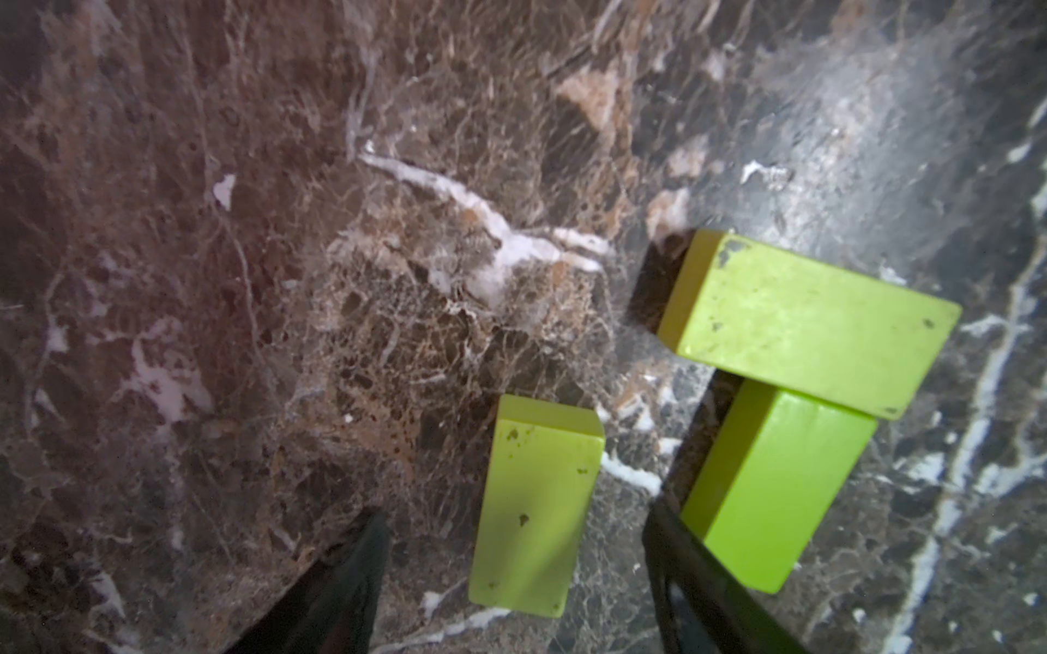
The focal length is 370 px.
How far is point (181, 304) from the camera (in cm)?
11.0
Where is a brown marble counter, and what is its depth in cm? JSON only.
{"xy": [226, 283], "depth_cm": 10.8}
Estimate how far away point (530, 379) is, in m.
0.111
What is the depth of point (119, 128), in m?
0.099
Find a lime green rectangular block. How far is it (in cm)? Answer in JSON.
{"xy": [536, 504], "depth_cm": 10.4}
